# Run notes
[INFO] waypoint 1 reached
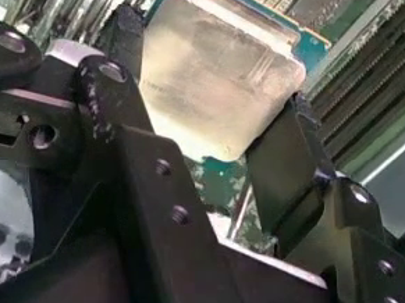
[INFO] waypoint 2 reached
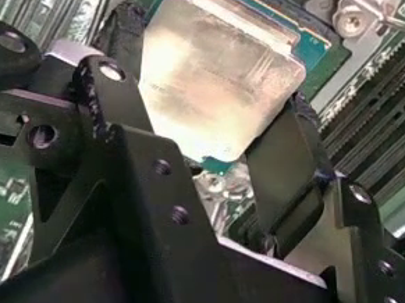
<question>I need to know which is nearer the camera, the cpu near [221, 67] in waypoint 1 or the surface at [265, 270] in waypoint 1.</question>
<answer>Should be the surface at [265, 270] in waypoint 1.</answer>
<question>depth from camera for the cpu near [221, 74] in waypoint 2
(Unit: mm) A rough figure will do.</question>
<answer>142 mm, roughly.</answer>
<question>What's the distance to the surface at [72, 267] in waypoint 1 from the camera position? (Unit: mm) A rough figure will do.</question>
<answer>71 mm, roughly.</answer>
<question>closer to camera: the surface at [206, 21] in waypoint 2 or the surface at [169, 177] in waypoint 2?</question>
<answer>That would be the surface at [169, 177] in waypoint 2.</answer>
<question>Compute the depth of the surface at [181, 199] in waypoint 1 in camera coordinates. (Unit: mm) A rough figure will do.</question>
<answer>Depth: 82 mm.</answer>
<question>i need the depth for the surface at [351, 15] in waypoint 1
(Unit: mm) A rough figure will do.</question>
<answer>223 mm or so.</answer>
